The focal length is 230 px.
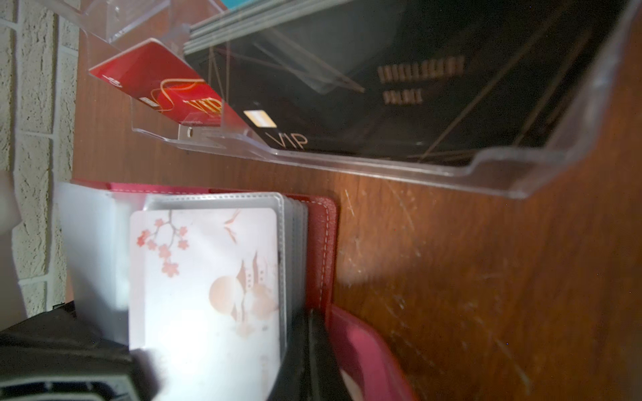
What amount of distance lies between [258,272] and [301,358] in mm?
29

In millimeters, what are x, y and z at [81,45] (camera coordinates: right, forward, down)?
(-372, 369, -232)

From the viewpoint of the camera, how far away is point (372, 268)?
0.282 feet

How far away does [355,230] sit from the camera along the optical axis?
3.55 inches

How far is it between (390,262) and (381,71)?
6.1 centimetres

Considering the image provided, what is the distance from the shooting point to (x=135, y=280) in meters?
0.089

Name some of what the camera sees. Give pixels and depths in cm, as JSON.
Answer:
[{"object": "red leather holder", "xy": [328, 243], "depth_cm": 9.6}]

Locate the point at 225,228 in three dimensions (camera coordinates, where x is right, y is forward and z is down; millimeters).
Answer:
(-31, 84, 11)

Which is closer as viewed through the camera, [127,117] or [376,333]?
[376,333]

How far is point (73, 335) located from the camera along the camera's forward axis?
0.302 ft

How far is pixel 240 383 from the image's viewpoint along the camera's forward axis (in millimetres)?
87

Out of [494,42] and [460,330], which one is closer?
[494,42]

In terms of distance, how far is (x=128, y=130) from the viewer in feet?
0.783

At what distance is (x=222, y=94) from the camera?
7.8cm

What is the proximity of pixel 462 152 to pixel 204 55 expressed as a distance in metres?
0.074

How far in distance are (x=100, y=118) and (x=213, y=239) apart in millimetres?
339

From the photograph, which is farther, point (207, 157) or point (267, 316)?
point (207, 157)

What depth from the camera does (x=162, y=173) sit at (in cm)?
19.0
